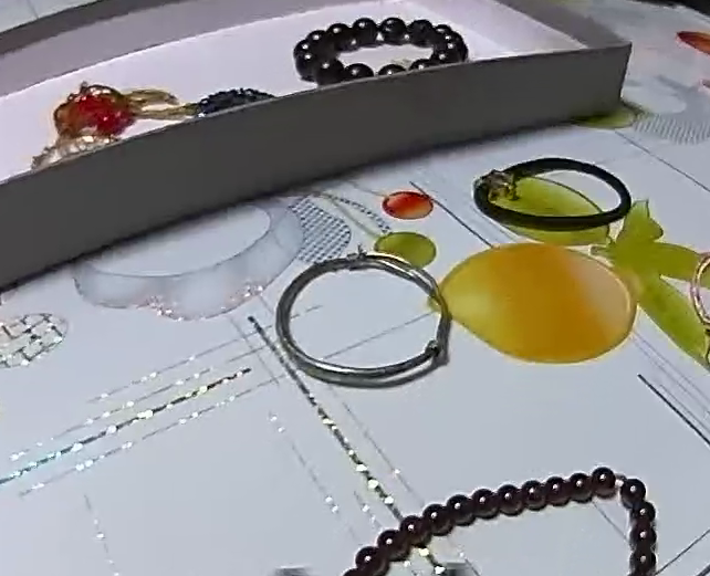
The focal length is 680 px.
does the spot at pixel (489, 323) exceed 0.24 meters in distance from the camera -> No
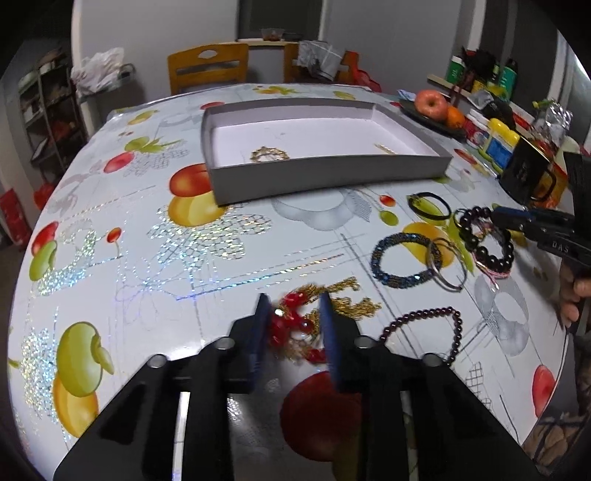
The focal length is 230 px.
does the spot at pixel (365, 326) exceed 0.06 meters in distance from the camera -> Yes
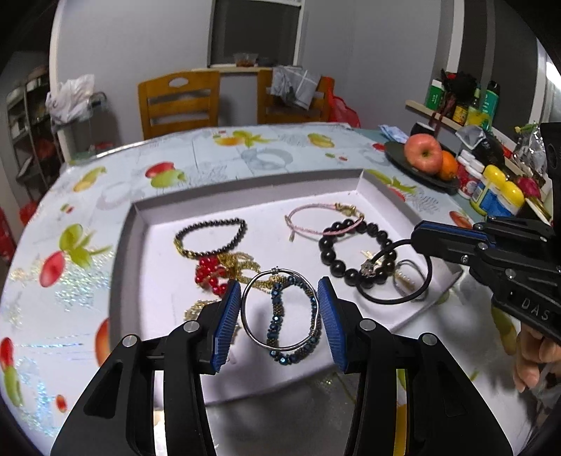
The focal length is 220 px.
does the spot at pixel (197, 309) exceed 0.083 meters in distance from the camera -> Yes
